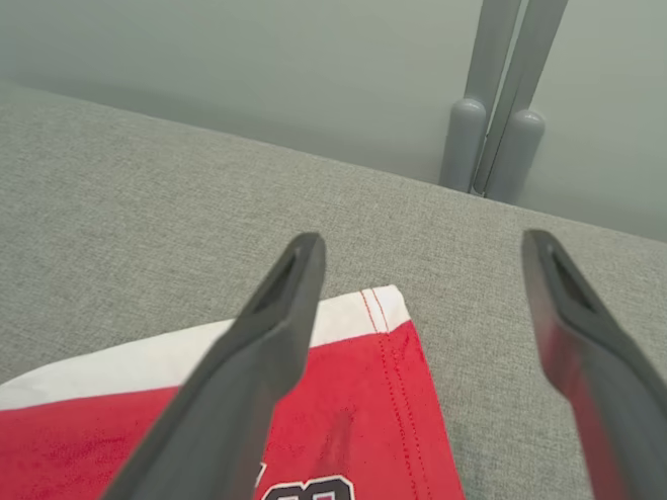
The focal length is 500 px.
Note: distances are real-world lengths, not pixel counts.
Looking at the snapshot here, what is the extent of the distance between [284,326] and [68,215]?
0.245 m

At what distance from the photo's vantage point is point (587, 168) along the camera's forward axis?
0.550 metres

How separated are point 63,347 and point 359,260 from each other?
0.141m

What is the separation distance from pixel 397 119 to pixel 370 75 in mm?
66

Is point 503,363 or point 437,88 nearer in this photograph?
point 503,363

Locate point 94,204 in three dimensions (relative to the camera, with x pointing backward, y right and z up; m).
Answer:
(-0.292, -0.130, 0.025)

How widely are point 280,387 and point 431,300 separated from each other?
17.8 cm

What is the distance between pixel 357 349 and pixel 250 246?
8.6 centimetres

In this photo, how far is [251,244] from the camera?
0.901ft

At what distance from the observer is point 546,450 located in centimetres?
20.8

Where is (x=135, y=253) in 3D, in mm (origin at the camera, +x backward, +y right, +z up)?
(-272, -100, -1)

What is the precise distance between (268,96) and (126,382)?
1.582 ft

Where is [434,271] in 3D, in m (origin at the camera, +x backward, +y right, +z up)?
(-0.266, 0.055, -0.012)

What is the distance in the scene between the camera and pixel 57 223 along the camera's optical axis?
284 millimetres

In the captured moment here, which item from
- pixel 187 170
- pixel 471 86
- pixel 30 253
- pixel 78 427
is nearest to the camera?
pixel 78 427

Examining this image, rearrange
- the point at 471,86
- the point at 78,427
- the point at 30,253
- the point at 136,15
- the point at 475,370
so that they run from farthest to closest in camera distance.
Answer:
the point at 136,15
the point at 471,86
the point at 30,253
the point at 475,370
the point at 78,427

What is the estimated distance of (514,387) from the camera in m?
0.225

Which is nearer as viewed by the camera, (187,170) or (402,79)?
(187,170)

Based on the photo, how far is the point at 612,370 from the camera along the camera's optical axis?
0.070 m

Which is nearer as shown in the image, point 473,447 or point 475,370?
point 473,447

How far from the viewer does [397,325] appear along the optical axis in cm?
22.8

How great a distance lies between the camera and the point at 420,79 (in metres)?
0.534

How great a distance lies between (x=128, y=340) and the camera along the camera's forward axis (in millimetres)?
242
